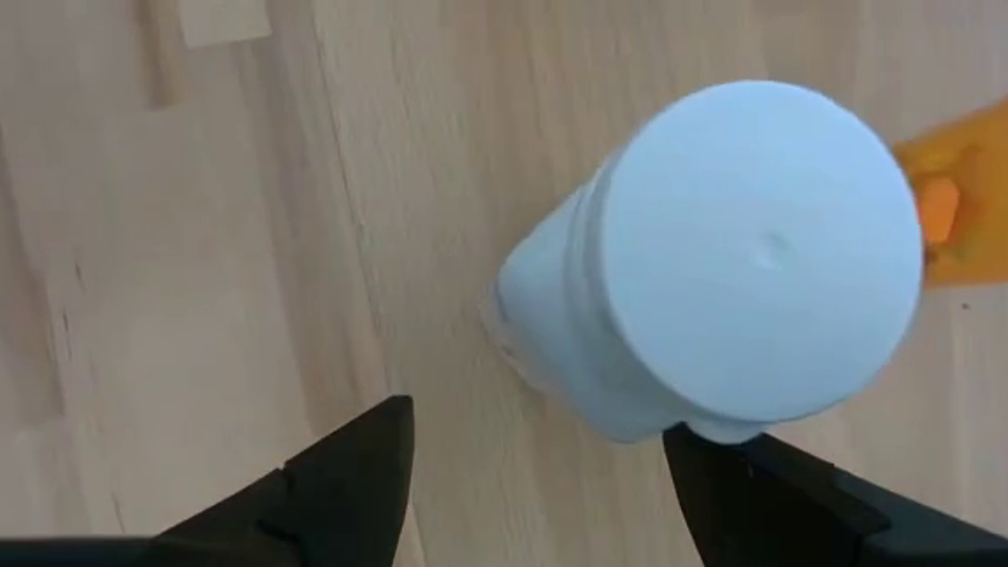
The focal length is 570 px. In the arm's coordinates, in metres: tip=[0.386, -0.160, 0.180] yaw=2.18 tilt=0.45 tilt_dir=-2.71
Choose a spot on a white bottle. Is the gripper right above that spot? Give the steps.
White bottle: pixel (705, 292)
Where the gripper would land: (523, 405)
Gap right in the image ~ 0.008 m
Gap up in the image ~ 0.017 m
Image right, in the arm's axes = (cos(yaw), sin(yaw)) = (cos(2.18), sin(2.18)) = (-0.572, 0.820)
Image up, in the arm's axes = (-sin(yaw), cos(yaw)) = (-0.820, -0.572)
Move = gap right * image right + gap up * image up = 0.008 * (-0.572, 0.820) + 0.017 * (-0.820, -0.572) = (-0.019, -0.003) m
New position = tip + move = (0.386, -0.160) + (-0.019, -0.003) = (0.367, -0.163) m
Length of the move = sqrt((-0.019)**2 + (-0.003)**2) = 0.019 m
Lined up (within 0.02 m)? 0.019 < 0.02, so yes
